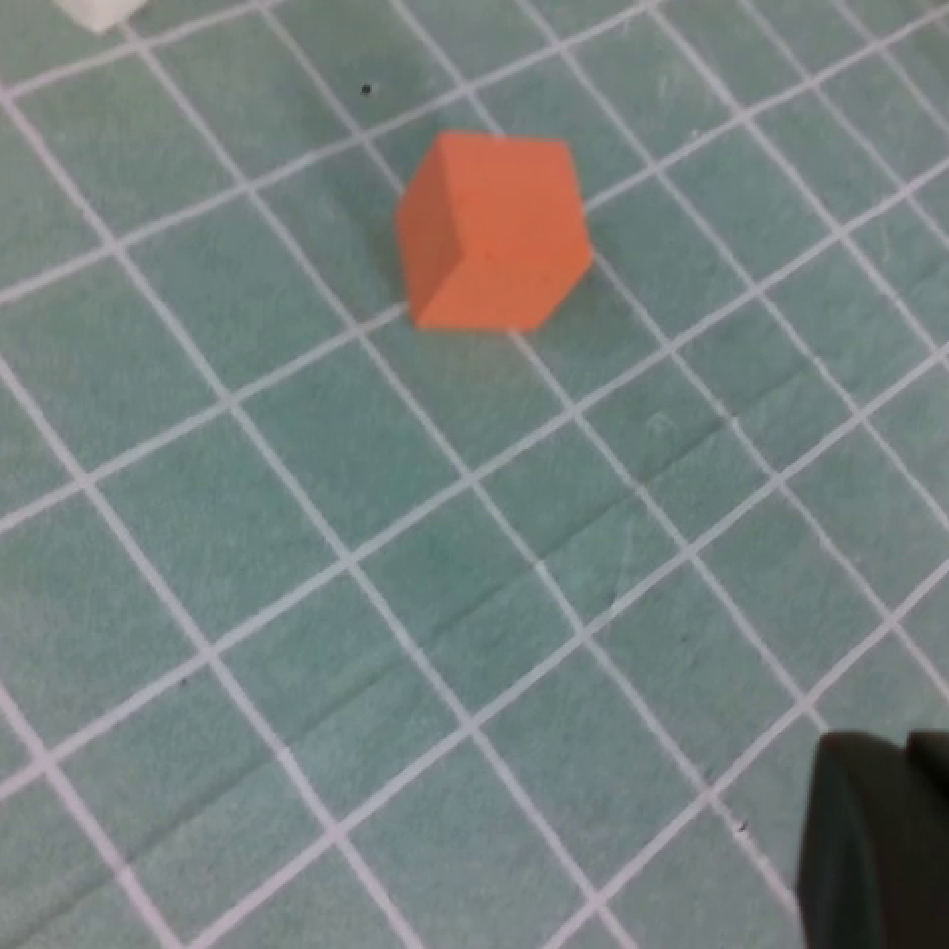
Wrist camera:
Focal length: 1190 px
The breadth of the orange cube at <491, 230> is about 5.2 centimeters.
